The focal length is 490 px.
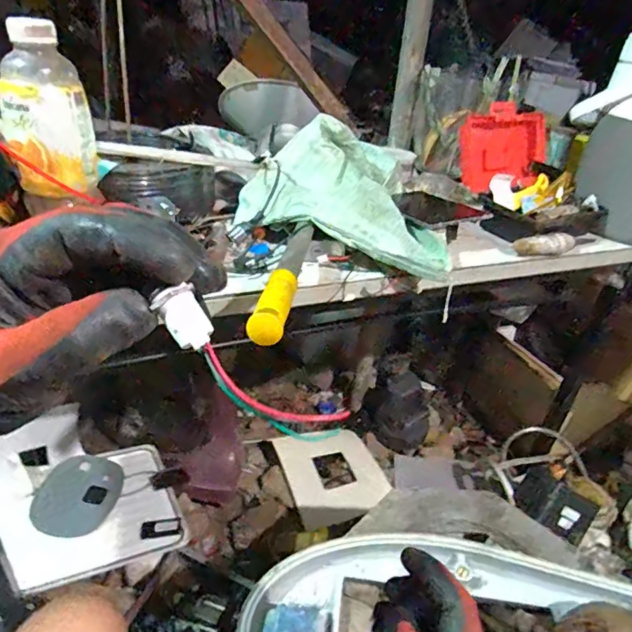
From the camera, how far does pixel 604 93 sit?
2.740ft

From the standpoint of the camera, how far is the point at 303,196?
2.197ft

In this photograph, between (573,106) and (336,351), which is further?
(336,351)

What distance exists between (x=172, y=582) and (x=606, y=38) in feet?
4.05

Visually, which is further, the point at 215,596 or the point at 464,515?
the point at 215,596

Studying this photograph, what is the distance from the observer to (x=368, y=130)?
1.03 meters

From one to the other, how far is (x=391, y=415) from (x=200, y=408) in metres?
0.50

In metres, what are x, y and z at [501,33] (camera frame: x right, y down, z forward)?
(0.336, -0.514, 0.887)

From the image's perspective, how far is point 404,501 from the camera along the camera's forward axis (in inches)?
30.73

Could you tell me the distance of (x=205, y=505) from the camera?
1.09 meters

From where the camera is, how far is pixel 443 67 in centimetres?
92.5

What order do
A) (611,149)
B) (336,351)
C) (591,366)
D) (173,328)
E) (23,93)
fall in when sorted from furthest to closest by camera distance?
(336,351) > (591,366) > (611,149) > (23,93) > (173,328)

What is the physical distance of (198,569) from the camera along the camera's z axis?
92.8 centimetres

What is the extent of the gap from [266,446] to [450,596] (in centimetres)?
96.6

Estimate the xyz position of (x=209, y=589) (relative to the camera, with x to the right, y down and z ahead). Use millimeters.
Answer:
(-200, 514, 919)

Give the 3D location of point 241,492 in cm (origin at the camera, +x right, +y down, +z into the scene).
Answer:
(-17.5, 41.1, 113.8)

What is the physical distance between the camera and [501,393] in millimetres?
1366

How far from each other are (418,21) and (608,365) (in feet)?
2.75

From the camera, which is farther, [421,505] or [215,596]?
[215,596]

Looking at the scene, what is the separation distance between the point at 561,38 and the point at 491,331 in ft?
2.51

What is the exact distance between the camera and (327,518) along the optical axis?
1.13m

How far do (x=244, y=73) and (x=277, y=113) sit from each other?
18.2cm

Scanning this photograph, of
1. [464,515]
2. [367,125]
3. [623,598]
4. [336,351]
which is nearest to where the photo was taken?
[623,598]
